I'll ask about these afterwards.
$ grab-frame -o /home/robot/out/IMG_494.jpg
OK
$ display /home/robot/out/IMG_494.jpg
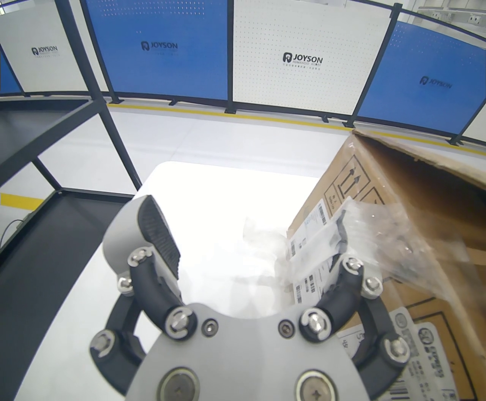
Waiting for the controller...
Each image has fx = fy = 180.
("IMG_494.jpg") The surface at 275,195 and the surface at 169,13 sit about 7 ft from each other.
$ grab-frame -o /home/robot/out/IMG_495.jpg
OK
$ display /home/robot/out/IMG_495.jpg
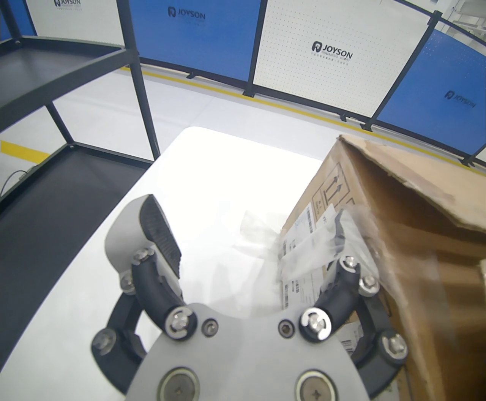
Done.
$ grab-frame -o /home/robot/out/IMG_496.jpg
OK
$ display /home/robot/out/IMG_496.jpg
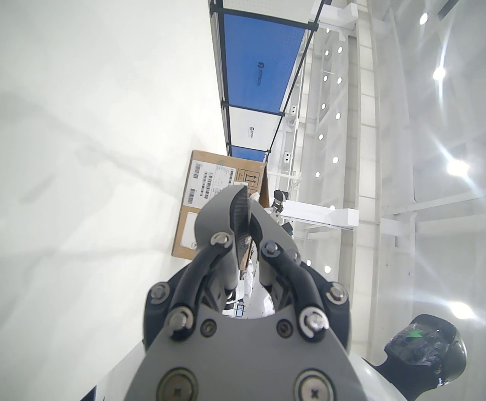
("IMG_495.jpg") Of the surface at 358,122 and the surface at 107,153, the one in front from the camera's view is the surface at 107,153.
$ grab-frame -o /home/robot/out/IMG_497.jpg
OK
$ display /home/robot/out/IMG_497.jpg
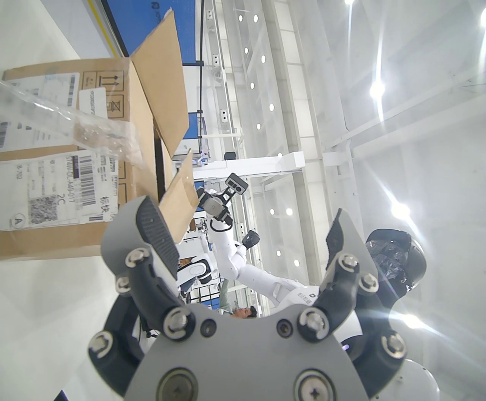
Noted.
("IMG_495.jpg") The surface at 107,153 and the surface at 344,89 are 7 ft apart.
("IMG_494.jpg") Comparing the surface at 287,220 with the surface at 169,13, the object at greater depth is the surface at 169,13.
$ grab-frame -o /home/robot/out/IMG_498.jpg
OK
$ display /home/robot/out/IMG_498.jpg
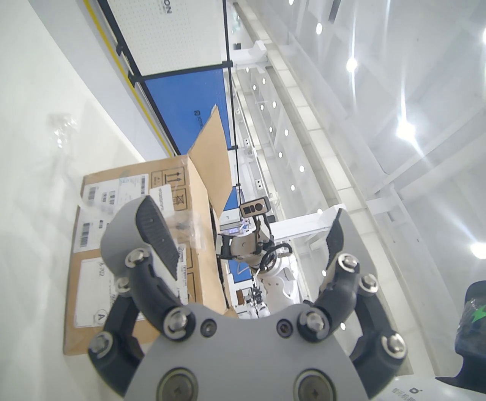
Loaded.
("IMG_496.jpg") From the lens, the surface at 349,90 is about 24 ft away.
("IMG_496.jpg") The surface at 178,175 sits 1 ft from the camera.
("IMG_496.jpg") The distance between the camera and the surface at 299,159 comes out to 28 ft.
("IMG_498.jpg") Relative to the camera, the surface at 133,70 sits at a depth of 6 ft.
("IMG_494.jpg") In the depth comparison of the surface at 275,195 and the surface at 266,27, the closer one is the surface at 275,195.
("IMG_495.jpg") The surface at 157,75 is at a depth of 7 ft.
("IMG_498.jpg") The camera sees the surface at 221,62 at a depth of 7 ft.
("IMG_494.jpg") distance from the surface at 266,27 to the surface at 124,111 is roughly 6 ft
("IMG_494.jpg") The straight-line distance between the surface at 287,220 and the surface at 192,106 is 8 ft.
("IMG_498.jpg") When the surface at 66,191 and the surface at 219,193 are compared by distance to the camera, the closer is the surface at 66,191.
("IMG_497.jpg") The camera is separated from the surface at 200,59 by 8 ft.
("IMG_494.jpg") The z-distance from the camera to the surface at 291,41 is 6 ft.
